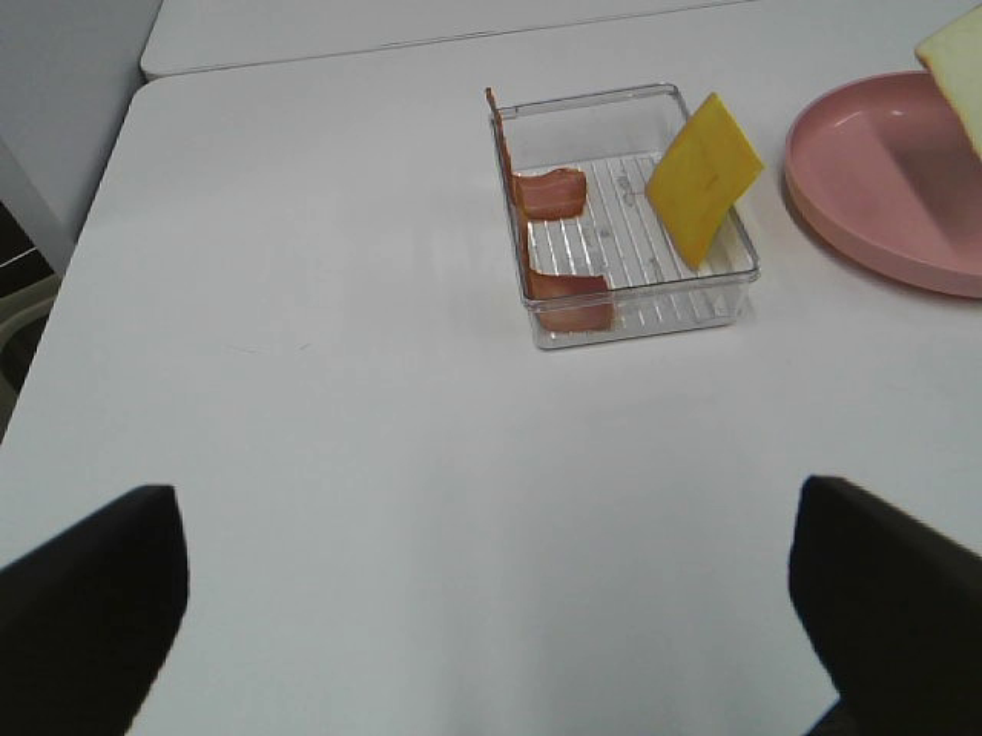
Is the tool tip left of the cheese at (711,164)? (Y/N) Y
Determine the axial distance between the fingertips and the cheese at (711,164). 0.370 meters
